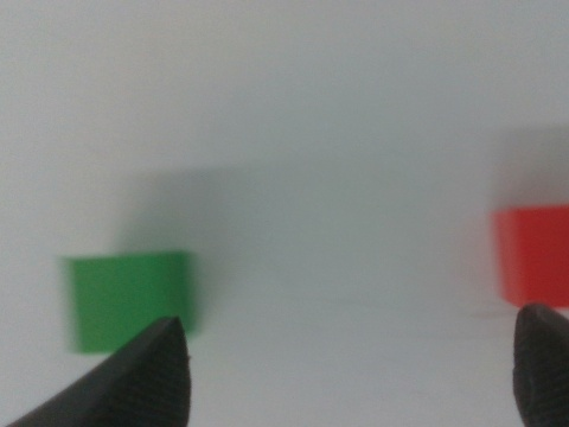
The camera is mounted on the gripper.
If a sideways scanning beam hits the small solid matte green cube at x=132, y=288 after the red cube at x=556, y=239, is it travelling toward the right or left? Left
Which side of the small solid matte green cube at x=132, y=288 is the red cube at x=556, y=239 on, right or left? Right
